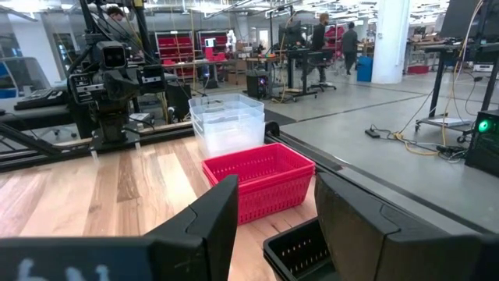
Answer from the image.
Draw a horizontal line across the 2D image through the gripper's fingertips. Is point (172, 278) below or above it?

below

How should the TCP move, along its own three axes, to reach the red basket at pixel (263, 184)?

0.3 centimeters to the right, 12.0 centimeters down, 21.3 centimeters forward

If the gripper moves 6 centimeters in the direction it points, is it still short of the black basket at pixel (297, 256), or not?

yes

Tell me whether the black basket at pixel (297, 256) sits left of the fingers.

no

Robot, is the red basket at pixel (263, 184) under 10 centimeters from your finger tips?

no

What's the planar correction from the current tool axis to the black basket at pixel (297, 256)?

3.5 centimeters to the right, 14.9 centimeters down

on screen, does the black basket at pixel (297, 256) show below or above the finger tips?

below

